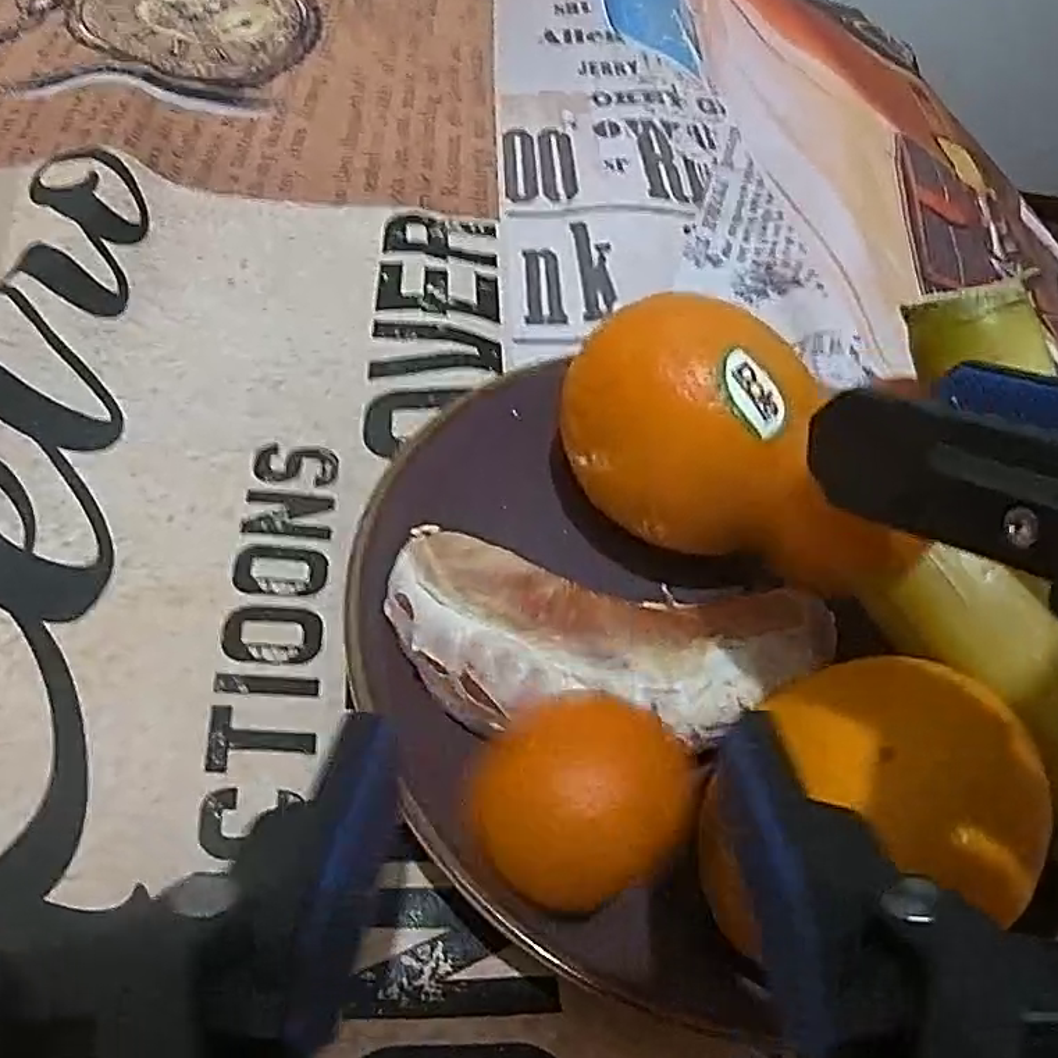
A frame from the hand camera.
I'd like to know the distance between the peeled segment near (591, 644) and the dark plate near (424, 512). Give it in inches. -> 2.1 in
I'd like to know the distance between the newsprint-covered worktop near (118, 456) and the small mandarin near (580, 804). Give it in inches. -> 6.2 in
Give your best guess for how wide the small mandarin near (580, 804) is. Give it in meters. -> 0.037 m
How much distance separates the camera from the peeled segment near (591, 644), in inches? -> 6.5 in
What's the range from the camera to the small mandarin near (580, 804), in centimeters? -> 13.1 cm
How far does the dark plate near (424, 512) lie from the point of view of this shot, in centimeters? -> 19.1 cm
